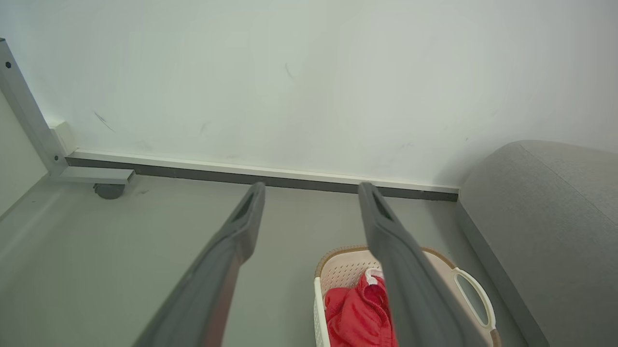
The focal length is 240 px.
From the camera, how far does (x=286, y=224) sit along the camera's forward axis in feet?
2.27

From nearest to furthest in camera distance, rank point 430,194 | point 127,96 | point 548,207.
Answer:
point 548,207
point 127,96
point 430,194

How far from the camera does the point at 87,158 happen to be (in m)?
0.65

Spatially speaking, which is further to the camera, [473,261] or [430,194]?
[430,194]

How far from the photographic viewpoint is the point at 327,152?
73.0cm

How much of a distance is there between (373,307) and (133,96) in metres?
0.76

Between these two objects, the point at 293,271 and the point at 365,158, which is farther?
the point at 365,158

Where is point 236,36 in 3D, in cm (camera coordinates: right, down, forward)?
(-16.6, -33.5, 52.2)

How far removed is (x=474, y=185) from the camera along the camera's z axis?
0.68 metres

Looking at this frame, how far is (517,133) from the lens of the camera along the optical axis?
0.73m

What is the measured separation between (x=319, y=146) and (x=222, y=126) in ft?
0.94

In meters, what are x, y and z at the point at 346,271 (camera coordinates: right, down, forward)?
(0.082, 0.197, 0.516)

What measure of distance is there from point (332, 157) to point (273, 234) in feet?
0.98

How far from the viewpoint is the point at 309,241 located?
66.1 centimetres

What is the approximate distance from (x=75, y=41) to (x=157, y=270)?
1.834 ft

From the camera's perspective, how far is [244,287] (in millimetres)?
533

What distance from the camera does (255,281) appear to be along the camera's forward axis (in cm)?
54.9

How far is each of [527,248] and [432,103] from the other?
0.43 metres

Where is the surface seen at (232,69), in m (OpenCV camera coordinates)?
(-0.187, -0.278, 0.563)

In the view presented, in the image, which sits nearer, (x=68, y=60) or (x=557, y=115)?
(x=68, y=60)

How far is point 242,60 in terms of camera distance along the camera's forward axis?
0.55m

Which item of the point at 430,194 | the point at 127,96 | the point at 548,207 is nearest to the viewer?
the point at 548,207

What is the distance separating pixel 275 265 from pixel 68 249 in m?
0.49
